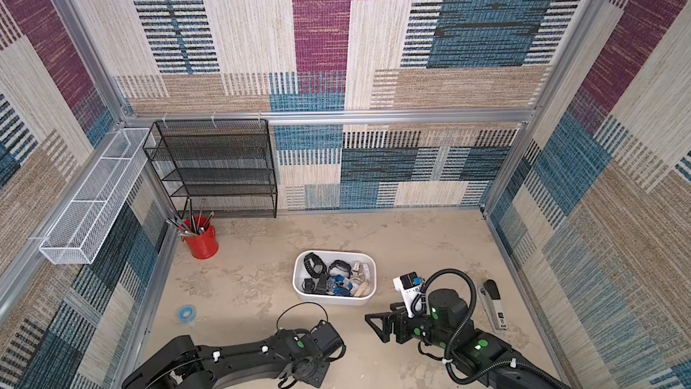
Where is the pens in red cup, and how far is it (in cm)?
(194, 229), 107.0 cm
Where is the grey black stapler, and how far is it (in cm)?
(489, 292), 95.4 cm
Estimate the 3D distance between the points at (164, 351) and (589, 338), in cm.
95.7
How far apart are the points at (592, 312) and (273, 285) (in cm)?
84.5
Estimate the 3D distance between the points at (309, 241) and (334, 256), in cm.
15.9
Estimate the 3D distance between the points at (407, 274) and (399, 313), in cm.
8.6
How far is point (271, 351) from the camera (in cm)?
57.1
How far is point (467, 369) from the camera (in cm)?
58.9
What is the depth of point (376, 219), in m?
1.226
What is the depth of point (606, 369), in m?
0.770
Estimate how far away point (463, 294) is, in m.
1.012
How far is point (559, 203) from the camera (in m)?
0.903
